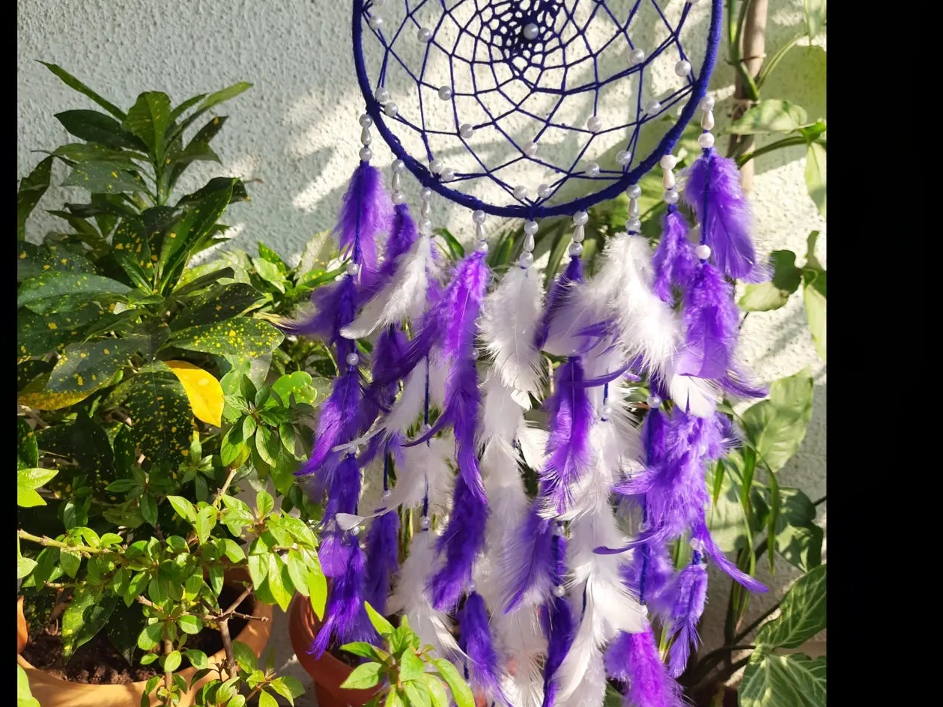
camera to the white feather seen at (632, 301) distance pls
65.7 cm
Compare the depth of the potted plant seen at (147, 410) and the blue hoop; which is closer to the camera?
the blue hoop
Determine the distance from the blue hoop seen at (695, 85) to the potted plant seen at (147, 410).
40.9 cm
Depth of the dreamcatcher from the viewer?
70.8 cm
